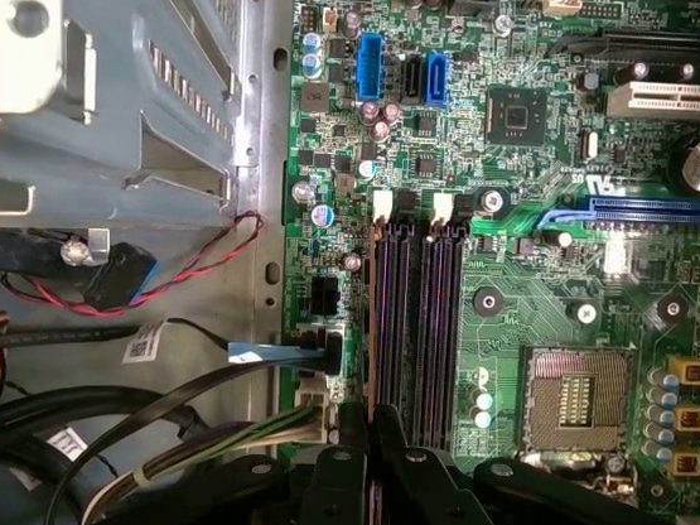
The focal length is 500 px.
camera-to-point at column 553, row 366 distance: 20.0 cm.
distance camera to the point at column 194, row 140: 12.6 cm.
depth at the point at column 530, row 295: 19.9 cm.
